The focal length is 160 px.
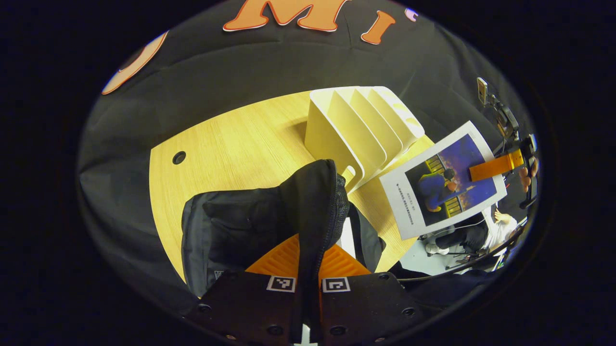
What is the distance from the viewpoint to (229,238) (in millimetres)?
256

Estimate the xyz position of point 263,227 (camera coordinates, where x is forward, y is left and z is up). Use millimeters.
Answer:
(283, 86, -115)

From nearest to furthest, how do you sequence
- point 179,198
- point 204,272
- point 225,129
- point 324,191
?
1. point 324,191
2. point 204,272
3. point 179,198
4. point 225,129

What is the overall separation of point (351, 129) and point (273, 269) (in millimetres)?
371

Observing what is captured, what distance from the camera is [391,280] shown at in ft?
0.187

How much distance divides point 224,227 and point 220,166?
0.197 m

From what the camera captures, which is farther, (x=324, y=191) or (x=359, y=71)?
(x=359, y=71)

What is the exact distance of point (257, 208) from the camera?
11.71 inches

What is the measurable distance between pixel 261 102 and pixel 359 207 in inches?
21.29

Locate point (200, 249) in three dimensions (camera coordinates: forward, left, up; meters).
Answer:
(0.223, 0.217, -0.171)

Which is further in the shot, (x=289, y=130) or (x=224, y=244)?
(x=289, y=130)

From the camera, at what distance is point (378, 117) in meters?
0.354

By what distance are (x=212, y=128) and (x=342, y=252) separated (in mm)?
540

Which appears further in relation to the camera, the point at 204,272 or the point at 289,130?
the point at 289,130

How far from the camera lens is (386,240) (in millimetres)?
338

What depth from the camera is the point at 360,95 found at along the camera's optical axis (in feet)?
1.179

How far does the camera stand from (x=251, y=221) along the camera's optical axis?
28.3 cm

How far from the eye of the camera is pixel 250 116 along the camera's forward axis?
18.77 inches

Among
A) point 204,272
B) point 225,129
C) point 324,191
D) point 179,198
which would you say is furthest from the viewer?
point 225,129

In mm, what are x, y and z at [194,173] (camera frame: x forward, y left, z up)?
(351, 320, 9)

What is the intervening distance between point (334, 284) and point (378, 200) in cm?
38.3

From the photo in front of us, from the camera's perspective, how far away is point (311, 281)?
7.2 centimetres

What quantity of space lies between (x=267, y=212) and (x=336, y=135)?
225 millimetres
